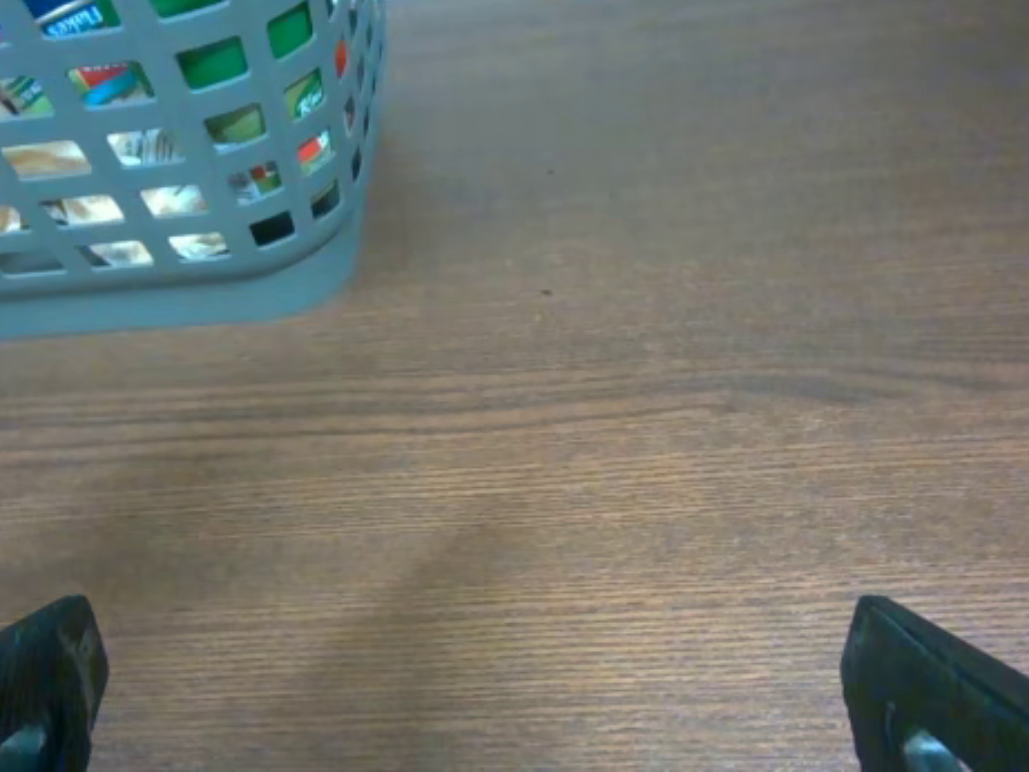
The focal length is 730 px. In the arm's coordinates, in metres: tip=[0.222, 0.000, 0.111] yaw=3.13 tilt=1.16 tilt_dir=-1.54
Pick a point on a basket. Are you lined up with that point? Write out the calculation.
Basket: pixel (74, 143)
Going straight down, the gripper lands: below the image
Error right in the image ≈ -0.139 m
Error up in the image ≈ 0.176 m
Image right, in the arm's axes = (cos(yaw), sin(yaw)) = (cos(3.13), sin(3.13)) = (-1.000, 0.012)
Image up, in the arm's axes = (-sin(yaw), cos(yaw)) = (-0.012, -1.000)
Move = error right × image right + error up × image up = -0.139 × (-1.000, 0.012) + 0.176 × (-0.012, -1.000) = (0.137, -0.178) m
Target = tip + move = (0.222, 0.000) + (0.137, -0.178) = (0.359, -0.178) m
Length of the move = √(0.137² + (-0.178)²) = 0.225 m
Lined up (within 0.02 m)? 0.225 ≥ 0.02, so no
